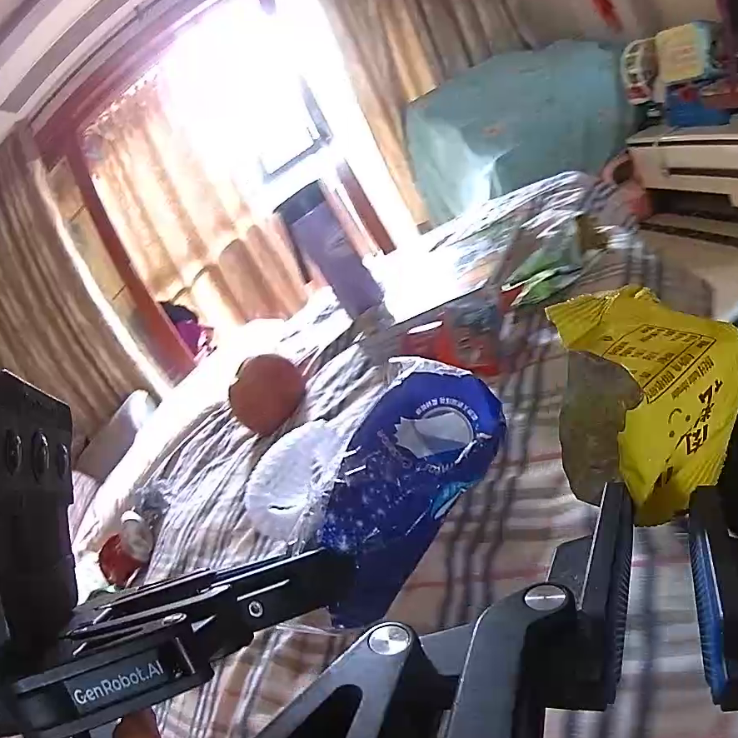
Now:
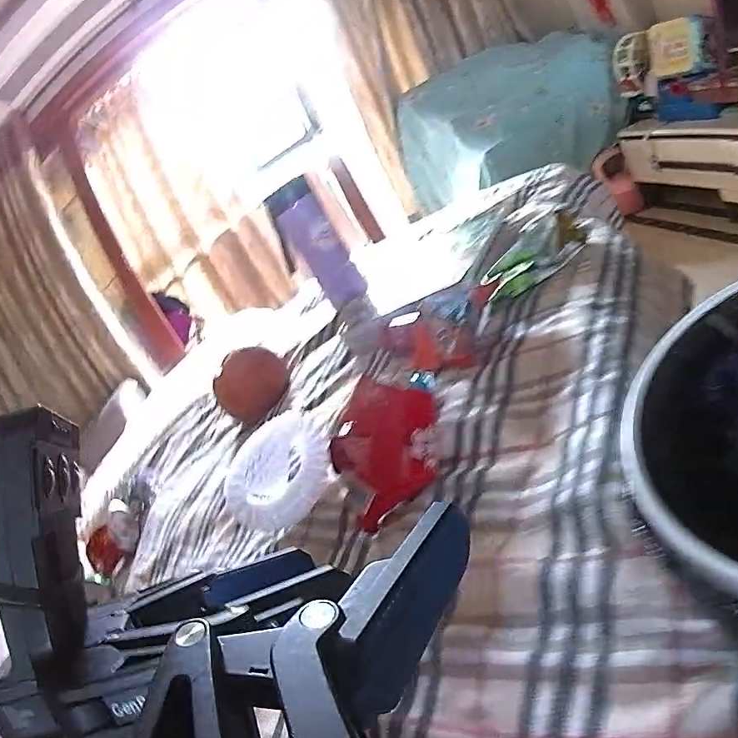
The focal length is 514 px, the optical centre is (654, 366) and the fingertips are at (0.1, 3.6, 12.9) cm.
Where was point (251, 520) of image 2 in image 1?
[272, 530]
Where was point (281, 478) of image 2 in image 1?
[304, 488]
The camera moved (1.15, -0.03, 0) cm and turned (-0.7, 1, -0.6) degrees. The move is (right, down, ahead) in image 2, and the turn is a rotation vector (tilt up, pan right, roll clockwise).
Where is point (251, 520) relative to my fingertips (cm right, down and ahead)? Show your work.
In image 1: (272, 530)
Lens distortion: too large to triangulate
Depth by eye ≈ 22.5 cm
Right of the camera ≈ -24.0 cm
Down from the camera ≈ 9.1 cm
From the fingertips = (right, down, depth) - fingertips = (-24.0, 9.1, 22.5) - (0.1, 3.6, 12.9) = (-24.1, 5.5, 9.6) cm
Would closing now pinch that exact spot? no
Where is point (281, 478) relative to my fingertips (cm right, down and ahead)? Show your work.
In image 1: (304, 488)
Lens distortion: too large to triangulate
Depth by eye ≈ 24.7 cm
Right of the camera ≈ -22.7 cm
Down from the camera ≈ 6.8 cm
From the fingertips = (right, down, depth) - fingertips = (-22.7, 6.8, 24.7) - (0.1, 3.6, 12.9) = (-22.8, 3.2, 11.8) cm
Would closing now pinch that exact spot? no
